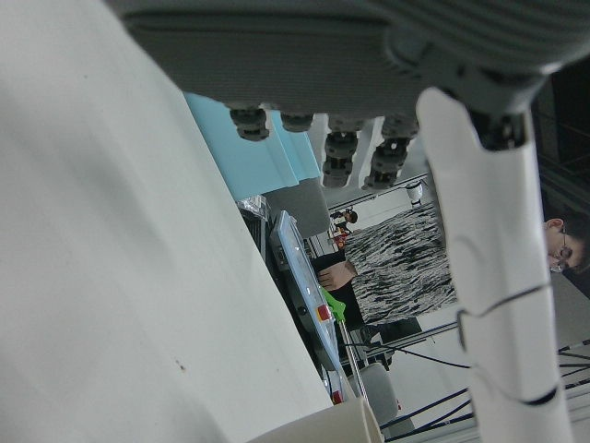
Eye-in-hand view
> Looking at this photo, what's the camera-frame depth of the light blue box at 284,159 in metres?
0.547 m
